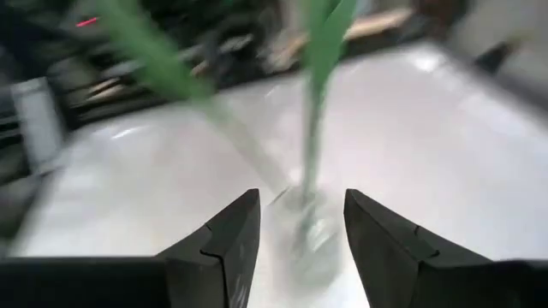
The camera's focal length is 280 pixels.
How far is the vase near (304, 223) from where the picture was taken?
approx. 0.317 m

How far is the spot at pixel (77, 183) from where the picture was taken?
approx. 0.415 m

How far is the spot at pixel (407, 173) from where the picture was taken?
approx. 0.360 m

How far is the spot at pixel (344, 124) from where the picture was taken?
approx. 0.448 m

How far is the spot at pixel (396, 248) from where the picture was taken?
approx. 0.067 m

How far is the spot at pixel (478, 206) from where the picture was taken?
approx. 0.311 m

